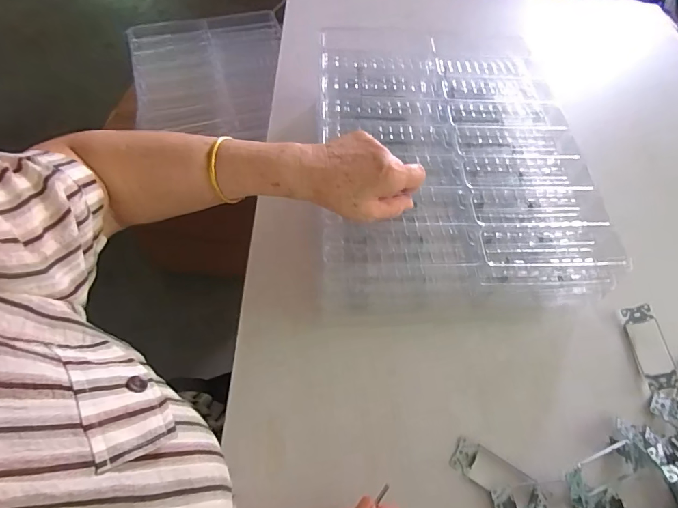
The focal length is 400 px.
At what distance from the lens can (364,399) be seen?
17.88 inches

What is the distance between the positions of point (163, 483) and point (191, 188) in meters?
0.256

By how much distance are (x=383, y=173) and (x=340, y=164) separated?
0.043 metres

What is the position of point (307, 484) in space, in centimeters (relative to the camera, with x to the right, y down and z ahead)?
(-3.0, 23.5, 40.9)

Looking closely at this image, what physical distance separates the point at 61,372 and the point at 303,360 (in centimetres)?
26.5

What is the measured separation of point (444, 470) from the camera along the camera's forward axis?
41.2 centimetres

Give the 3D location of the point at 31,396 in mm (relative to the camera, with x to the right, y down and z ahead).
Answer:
(-163, 77, 231)

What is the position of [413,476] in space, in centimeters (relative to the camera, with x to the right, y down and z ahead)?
(8.0, 23.5, 41.1)

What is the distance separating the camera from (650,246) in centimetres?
55.4

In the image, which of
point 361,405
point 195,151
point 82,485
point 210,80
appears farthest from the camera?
point 210,80

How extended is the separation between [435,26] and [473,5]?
97 millimetres

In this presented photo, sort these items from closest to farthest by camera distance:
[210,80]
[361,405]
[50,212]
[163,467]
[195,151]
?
[163,467] → [50,212] → [195,151] → [361,405] → [210,80]

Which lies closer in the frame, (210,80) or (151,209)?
(151,209)

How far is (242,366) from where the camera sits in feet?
1.551

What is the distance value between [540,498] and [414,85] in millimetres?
552

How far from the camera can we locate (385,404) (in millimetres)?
449

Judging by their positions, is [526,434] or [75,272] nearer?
[75,272]

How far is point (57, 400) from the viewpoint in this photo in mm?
240

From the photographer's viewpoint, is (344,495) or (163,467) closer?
(163,467)

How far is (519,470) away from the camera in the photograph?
400 millimetres

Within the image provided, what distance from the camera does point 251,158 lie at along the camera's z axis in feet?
1.285

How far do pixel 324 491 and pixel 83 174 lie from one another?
0.376 metres

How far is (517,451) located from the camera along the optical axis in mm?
411
